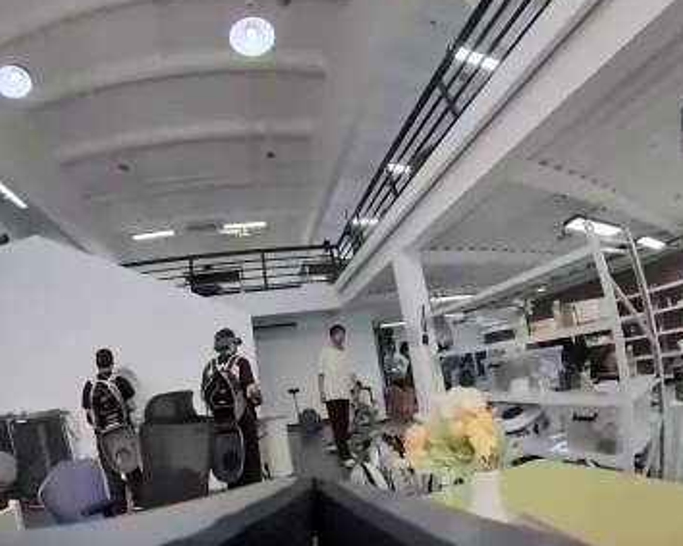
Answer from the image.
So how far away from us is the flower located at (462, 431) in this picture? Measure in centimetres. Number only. 40.2
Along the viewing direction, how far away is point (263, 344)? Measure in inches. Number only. 222.2
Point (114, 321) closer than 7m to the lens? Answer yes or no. Yes.
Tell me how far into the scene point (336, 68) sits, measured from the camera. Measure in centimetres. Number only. 507.7
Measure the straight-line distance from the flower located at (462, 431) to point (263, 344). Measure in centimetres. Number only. 566.1
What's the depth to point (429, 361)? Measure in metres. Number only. 3.001
